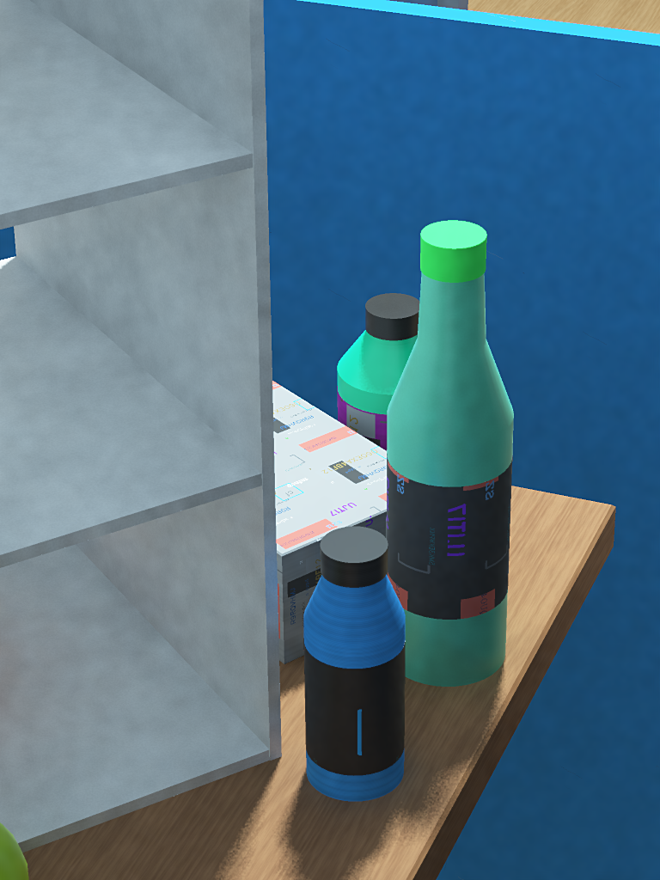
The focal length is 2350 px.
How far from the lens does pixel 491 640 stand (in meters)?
1.16

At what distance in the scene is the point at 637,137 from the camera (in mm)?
1495

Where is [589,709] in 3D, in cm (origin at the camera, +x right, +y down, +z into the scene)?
(19.0, 19.8, 172.6)

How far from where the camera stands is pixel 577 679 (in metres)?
1.72

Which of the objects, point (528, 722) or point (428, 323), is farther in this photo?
point (528, 722)

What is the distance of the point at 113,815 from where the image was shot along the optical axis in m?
1.07

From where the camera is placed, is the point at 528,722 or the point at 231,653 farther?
the point at 528,722

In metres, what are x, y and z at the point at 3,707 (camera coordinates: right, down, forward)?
(-0.158, 0.129, 1.137)

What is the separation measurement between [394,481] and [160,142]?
23.1 cm

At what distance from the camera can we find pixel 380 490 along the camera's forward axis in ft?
3.92

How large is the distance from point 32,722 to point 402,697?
7.27 inches

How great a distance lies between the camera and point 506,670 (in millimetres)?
1170

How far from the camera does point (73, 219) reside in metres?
1.14

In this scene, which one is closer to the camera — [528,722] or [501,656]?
[501,656]

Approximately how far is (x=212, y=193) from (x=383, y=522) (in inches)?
9.68

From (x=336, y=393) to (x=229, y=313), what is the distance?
2.174 ft

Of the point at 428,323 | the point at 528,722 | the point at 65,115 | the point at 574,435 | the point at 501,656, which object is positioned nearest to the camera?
the point at 65,115

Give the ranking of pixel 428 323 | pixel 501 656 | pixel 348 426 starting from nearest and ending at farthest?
pixel 428 323 → pixel 501 656 → pixel 348 426

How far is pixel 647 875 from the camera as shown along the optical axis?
1.78 meters

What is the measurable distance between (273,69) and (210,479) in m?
0.60

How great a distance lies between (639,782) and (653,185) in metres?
0.48

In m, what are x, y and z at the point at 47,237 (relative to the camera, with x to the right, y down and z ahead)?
(-0.141, -0.101, 1.177)

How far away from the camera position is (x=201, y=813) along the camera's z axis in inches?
42.38
